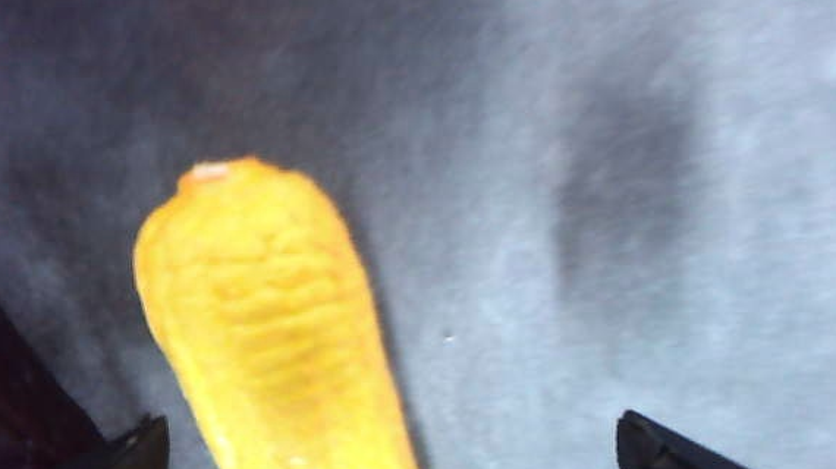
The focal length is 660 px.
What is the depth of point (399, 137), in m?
0.158
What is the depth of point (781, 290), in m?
0.182
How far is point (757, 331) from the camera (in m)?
0.182
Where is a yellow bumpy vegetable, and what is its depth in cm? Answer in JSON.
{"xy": [258, 307], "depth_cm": 11.9}
